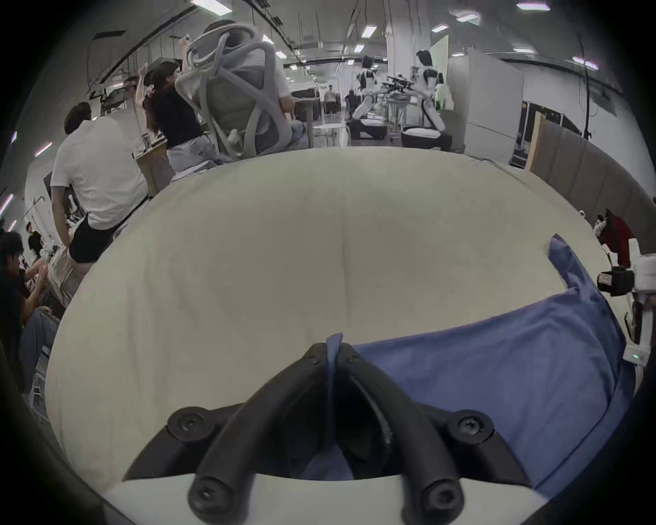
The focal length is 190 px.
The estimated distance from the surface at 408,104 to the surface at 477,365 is one hundred forty inches.
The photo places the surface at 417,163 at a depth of twenty inches.
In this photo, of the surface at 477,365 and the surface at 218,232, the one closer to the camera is the surface at 477,365.
